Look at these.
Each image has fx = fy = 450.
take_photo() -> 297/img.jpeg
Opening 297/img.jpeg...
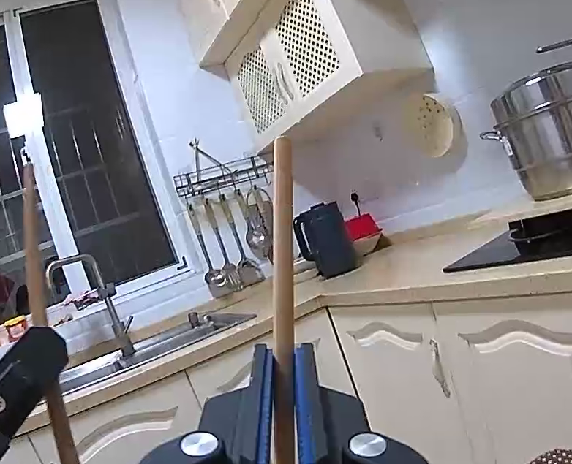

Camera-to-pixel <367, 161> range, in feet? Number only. 5.6
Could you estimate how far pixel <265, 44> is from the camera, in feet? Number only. 5.0
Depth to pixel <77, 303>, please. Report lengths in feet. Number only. 4.1
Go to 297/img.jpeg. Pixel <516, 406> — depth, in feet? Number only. 2.4
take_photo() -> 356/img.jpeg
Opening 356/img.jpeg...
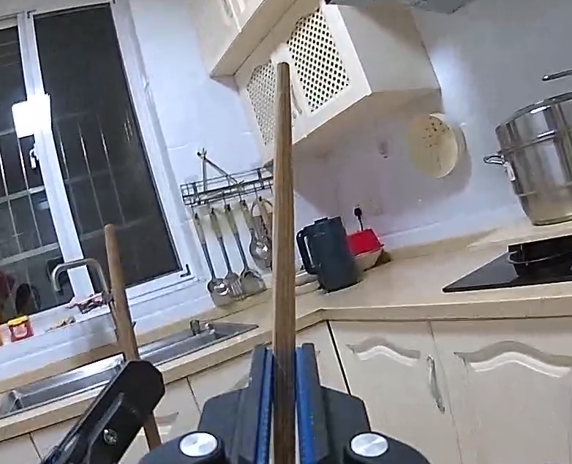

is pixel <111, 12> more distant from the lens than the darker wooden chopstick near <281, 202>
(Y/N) Y
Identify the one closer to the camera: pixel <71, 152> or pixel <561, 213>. pixel <561, 213>
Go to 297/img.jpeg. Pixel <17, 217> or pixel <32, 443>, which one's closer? pixel <32, 443>
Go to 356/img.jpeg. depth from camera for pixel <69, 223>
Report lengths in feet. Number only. 5.1
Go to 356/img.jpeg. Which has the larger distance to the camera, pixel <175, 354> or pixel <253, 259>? pixel <253, 259>
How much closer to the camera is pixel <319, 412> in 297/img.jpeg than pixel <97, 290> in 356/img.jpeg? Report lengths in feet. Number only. 4.8
